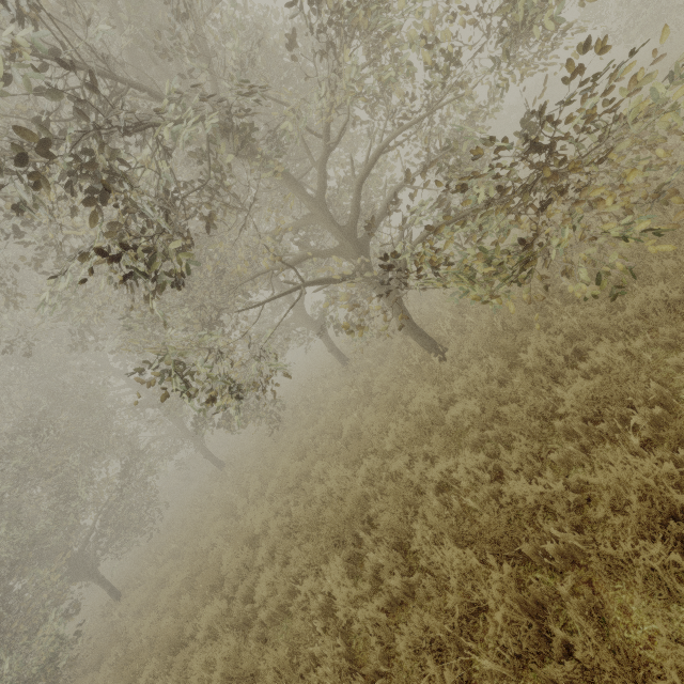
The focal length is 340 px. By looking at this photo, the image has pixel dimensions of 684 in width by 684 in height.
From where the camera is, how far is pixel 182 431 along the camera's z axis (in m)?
17.8

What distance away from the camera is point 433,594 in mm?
3885

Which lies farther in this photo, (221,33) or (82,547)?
(82,547)

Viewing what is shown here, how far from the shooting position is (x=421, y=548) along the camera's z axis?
14.0 ft

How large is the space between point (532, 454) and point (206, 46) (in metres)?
8.64

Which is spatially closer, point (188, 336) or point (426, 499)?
point (426, 499)

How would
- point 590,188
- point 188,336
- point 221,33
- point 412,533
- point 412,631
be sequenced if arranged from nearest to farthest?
1. point 412,631
2. point 590,188
3. point 412,533
4. point 188,336
5. point 221,33

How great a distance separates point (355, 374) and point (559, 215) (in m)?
7.65

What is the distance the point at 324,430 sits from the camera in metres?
10.2

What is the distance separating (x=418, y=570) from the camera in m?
4.39

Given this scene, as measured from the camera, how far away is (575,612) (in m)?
2.51

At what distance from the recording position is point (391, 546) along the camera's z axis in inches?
185

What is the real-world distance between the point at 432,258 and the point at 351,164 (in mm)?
3300

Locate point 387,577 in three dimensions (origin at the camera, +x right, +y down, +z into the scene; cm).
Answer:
(57, 295, 428)

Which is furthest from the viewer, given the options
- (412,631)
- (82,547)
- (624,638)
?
(82,547)

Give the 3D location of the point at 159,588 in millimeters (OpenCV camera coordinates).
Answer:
(-5803, 7845, 10891)

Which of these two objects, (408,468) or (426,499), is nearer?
(426,499)

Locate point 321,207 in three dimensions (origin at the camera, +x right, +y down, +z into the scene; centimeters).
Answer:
(-44, -283, 721)

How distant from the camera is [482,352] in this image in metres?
6.64

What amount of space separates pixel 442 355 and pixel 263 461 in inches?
335

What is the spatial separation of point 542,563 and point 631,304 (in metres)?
3.36

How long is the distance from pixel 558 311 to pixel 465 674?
4.65 m

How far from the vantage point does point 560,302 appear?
5379 millimetres
